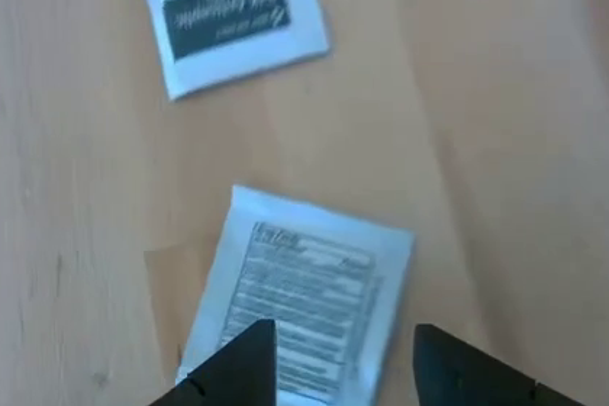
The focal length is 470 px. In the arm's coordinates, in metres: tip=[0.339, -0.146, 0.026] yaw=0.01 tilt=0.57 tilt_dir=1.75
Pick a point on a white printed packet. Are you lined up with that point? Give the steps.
White printed packet: at (311, 264)
Spot straight below the gripper: (351, 344)
Gap right in the image ≈ -0.010 m
Gap up in the image ≈ 0.021 m
Image right, in the arm's axes = (cos(yaw), sin(yaw)) = (cos(0.01), sin(0.01)) = (1.000, 0.010)
Image up, in the arm's axes = (-sin(yaw), cos(yaw)) = (-0.010, 1.000)
Move = gap right · image right + gap up · image up = -0.010 · (1.000, 0.010) + 0.021 · (-0.010, 1.000) = (-0.010, 0.021) m
Goal = tip + move = (0.339, -0.146) + (-0.010, 0.021) = (0.329, -0.125) m
Length of the move = √((-0.010)² + 0.021²) = 0.023 m
Lined up (within 0.02 m)? 0.023 ≥ 0.02, so no
